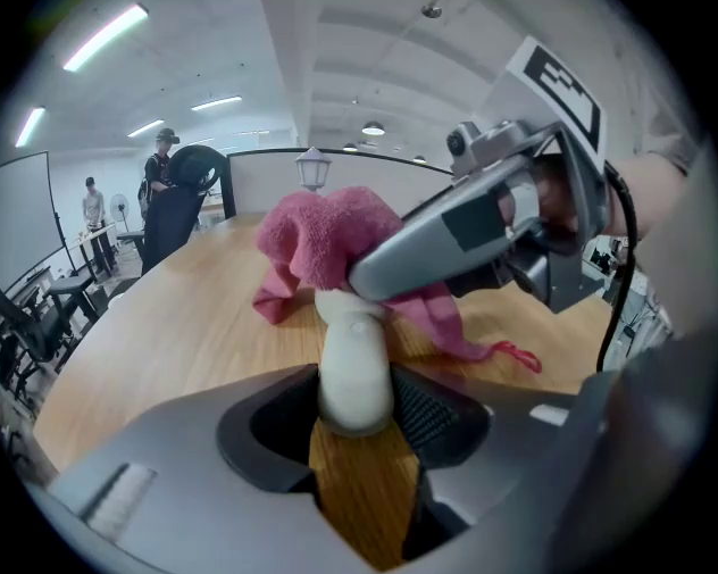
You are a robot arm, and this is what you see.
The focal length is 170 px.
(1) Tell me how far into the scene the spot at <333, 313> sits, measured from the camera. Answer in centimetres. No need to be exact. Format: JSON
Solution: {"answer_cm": 14}
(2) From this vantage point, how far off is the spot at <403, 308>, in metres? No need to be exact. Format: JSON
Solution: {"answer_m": 0.09}
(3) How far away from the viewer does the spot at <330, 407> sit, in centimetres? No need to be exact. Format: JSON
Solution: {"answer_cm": 8}
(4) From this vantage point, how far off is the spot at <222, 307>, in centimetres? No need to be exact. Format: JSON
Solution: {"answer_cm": 16}
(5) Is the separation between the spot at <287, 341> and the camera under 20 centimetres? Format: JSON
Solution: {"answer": true}
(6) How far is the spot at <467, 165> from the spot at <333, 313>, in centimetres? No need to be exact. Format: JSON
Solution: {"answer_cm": 15}
